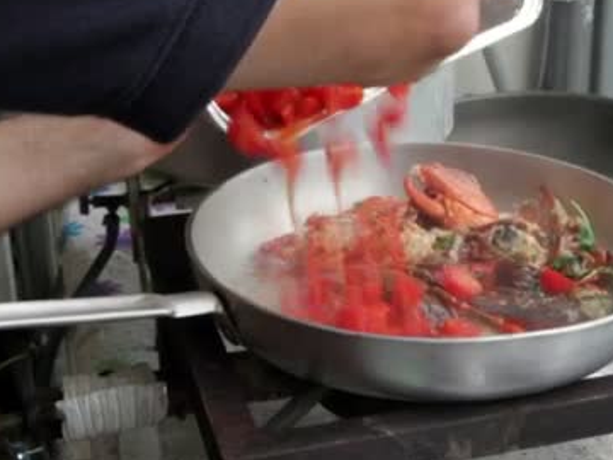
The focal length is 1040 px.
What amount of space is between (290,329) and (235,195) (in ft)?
0.95

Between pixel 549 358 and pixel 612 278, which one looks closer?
pixel 549 358

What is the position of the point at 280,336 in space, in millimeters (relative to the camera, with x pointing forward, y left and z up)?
(672, 17, -69)

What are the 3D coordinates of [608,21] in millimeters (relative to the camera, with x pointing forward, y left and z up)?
(1666, -493, 340)

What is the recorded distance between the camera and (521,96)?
1.22 metres

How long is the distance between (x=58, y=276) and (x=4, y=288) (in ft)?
0.25

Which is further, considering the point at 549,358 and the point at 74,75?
the point at 549,358

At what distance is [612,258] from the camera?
0.85 meters

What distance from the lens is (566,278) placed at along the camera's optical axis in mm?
814

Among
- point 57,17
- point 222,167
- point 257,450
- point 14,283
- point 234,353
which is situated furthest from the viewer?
point 14,283

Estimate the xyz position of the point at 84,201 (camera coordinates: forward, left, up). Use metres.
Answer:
(1.19, 0.25, 0.03)

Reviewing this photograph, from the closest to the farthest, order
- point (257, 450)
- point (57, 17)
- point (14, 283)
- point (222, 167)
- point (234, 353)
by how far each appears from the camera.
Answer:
point (57, 17) < point (257, 450) < point (234, 353) < point (222, 167) < point (14, 283)

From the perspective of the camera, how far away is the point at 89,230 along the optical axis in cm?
138

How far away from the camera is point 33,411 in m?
0.92

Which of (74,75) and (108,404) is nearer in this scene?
(74,75)

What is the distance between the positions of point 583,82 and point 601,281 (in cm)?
93

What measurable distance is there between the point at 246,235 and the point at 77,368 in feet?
0.92

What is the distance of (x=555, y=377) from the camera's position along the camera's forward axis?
66 cm

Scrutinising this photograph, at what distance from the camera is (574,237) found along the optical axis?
87 centimetres

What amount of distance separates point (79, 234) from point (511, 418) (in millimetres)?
832

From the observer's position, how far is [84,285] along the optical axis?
116cm

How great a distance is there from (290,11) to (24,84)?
0.33 feet

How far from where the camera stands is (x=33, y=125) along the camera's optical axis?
35.3 inches
